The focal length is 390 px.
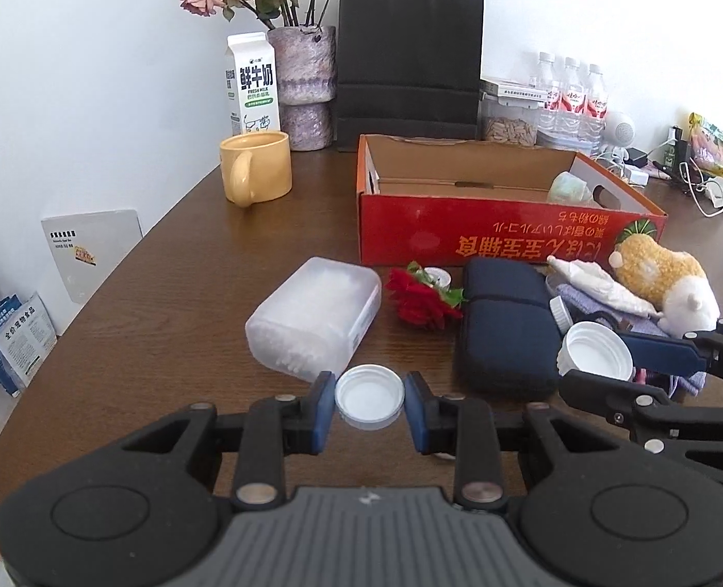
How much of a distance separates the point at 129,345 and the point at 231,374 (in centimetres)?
10.1

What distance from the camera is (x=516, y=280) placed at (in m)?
0.28

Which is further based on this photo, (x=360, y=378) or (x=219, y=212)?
(x=219, y=212)

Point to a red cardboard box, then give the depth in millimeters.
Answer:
(502,231), 325 millimeters

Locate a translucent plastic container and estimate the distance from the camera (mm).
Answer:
[316,319], 231 mm

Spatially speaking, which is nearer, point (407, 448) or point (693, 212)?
point (407, 448)

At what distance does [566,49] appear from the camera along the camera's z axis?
614mm

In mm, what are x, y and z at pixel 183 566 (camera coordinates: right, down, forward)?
(-25, 39, 40)

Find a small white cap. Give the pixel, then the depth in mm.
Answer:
(371, 396), 139 mm

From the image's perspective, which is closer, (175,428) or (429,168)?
(175,428)

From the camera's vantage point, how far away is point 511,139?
2.092 feet

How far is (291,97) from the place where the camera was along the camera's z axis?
24.07 inches

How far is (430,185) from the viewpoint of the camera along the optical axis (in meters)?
0.52

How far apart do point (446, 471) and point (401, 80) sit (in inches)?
24.61

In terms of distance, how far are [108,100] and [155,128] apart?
0.17 meters

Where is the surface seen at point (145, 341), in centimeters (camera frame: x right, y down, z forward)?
(-17.2, 3.9, 27.1)

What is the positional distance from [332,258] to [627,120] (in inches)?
29.39

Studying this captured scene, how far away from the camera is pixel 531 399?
0.22 metres

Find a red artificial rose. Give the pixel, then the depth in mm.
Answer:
(420, 301), 260 mm

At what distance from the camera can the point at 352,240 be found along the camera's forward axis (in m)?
0.40

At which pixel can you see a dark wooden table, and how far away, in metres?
[167, 303], 0.311 metres

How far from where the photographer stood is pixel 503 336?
23.5 centimetres

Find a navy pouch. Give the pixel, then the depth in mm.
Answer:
[502, 334], 236 mm
